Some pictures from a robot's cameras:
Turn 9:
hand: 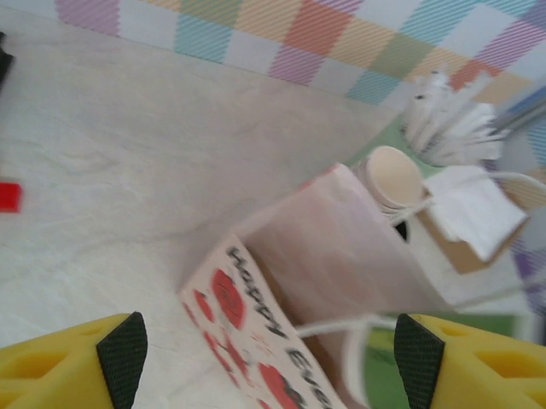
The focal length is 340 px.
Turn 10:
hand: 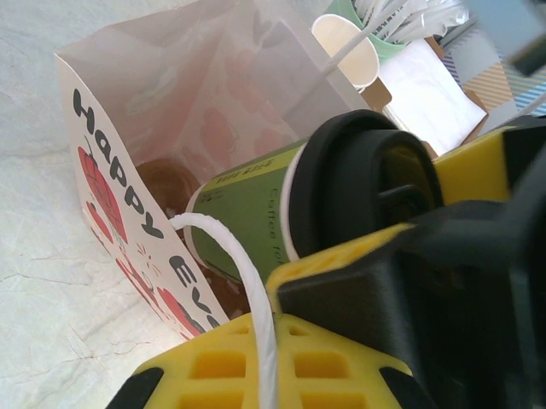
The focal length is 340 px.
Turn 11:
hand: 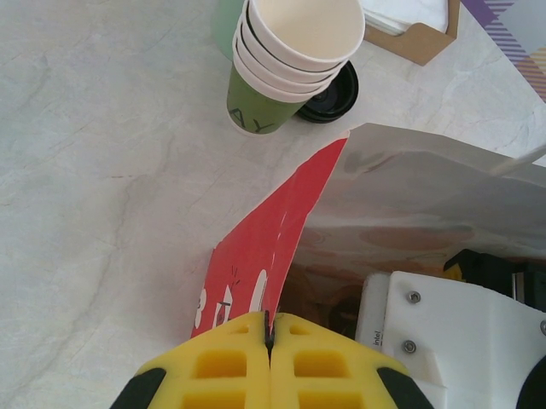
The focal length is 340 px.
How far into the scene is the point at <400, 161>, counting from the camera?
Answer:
~13.8 cm.
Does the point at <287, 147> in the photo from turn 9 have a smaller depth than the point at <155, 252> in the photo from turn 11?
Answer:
No.
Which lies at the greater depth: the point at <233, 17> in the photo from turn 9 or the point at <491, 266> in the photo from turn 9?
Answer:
The point at <491, 266> in the photo from turn 9.
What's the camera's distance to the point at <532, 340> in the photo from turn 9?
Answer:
~15.1 cm.
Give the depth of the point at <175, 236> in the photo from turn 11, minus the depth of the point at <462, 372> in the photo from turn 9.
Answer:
25.9 cm.
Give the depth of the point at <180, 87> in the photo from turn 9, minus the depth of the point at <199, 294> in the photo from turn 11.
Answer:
24.4 cm.
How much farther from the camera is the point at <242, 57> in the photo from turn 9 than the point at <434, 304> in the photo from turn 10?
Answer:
53.9 cm.
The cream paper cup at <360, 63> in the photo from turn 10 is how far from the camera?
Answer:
~37.2 cm.
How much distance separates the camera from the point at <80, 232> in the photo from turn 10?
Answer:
~33.7 cm.
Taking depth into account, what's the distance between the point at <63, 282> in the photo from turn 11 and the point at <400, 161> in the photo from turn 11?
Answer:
~28.7 cm.
